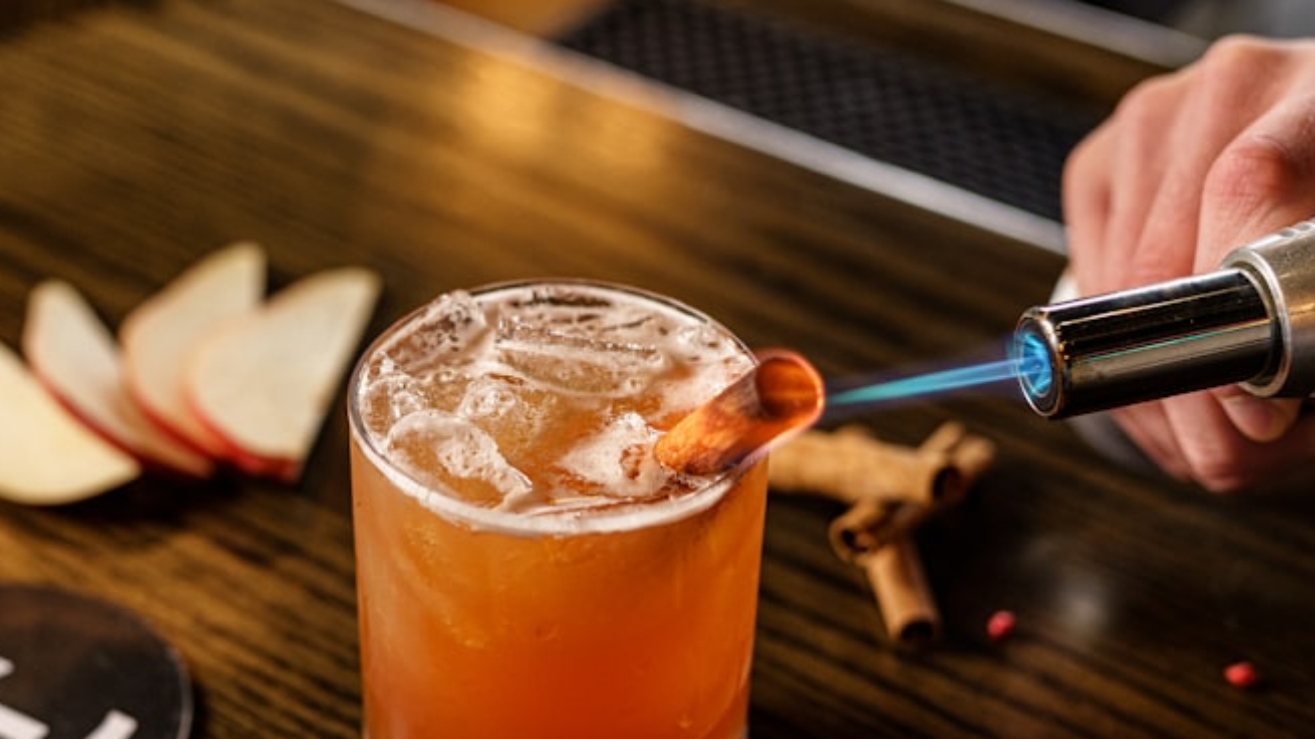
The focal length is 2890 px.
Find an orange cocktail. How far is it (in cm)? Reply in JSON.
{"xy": [549, 595], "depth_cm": 53.7}
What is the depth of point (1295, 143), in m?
0.607
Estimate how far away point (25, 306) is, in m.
0.767
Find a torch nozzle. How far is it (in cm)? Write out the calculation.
Pixel: (1145, 344)
Endpoints: (1014, 368), (1273, 320)
Size in the image = √((1273 - 1014)² + (368 - 320)²) = 263 px
Actual size ≈ 4.8 cm
Distance = focal length · actual size / size in the image = 2890 · 4.8 / 263 = 52.7 cm
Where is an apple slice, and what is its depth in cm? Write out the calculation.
Pixel: (179, 336)
Endpoints: (151, 418), (231, 243)
Size in the image = √((231 - 151)² + (418 - 243)²) = 192 px
Actual size ≈ 5.0 cm
Distance = focal length · actual size / size in the image = 2890 · 5.0 / 192 = 75.3 cm
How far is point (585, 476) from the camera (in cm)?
54.3
